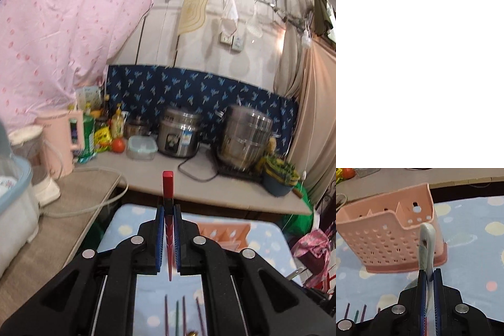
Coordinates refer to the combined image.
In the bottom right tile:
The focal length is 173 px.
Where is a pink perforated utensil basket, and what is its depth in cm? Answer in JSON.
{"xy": [384, 237], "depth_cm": 28.5}
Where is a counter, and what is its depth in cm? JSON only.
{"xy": [484, 171], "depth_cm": 52.1}
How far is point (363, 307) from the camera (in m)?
0.300
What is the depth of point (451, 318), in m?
0.070
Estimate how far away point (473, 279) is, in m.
0.287
